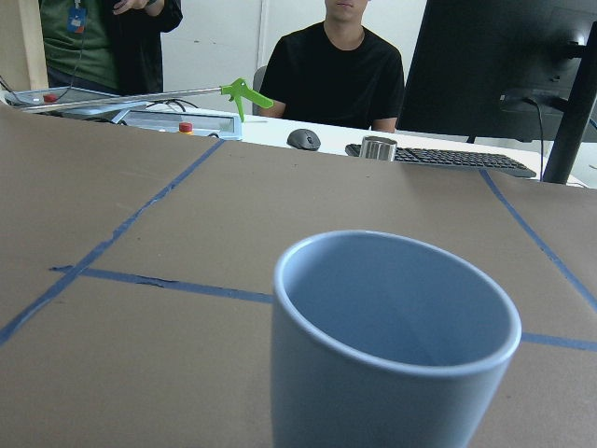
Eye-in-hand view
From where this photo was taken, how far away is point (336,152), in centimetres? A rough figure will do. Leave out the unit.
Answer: 106
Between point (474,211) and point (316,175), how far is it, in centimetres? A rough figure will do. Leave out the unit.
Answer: 20
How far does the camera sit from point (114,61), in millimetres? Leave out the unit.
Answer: 1583
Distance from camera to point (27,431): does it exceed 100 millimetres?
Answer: Yes
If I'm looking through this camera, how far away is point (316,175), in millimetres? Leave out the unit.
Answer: 574
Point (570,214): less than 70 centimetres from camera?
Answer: Yes
